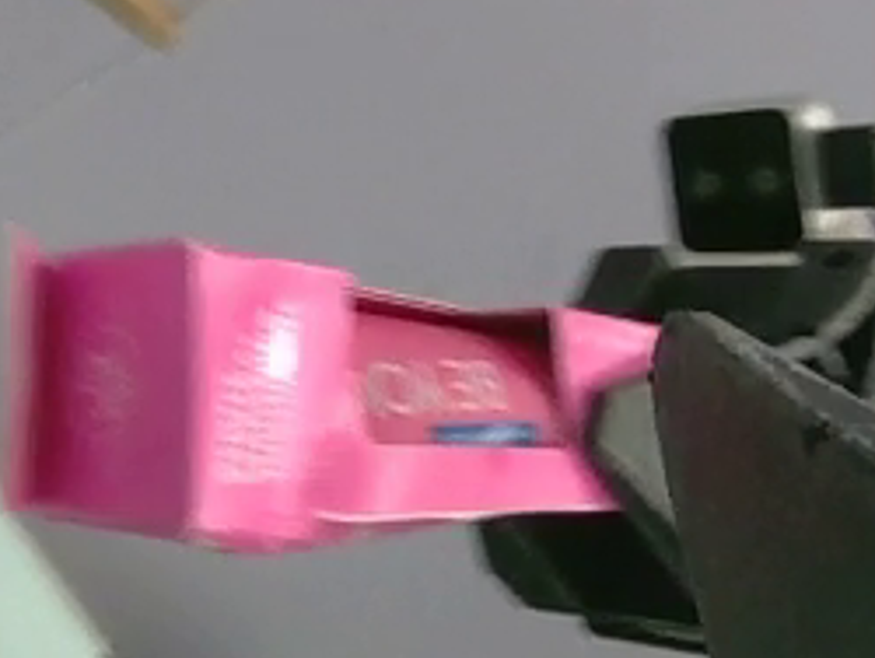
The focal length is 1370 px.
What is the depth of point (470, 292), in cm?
72.0
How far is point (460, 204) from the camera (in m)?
0.712
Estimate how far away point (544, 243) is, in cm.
71.0
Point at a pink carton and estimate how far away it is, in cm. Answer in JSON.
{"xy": [222, 400], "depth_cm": 17.1}
